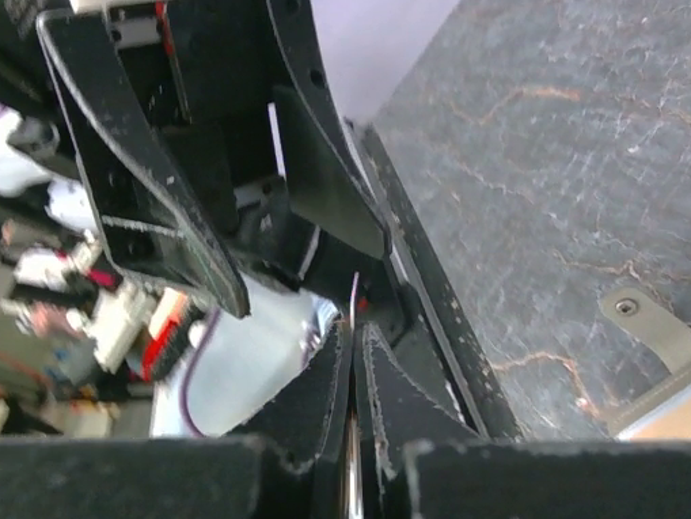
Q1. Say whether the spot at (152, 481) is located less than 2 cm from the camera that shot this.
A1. No

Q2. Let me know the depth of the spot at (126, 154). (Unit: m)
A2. Around 0.206 m

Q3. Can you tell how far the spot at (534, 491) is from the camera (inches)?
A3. Around 1.3 in

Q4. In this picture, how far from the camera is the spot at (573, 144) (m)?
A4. Around 0.410 m

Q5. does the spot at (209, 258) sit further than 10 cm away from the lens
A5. Yes

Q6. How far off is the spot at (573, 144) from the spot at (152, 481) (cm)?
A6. Around 42.5 cm

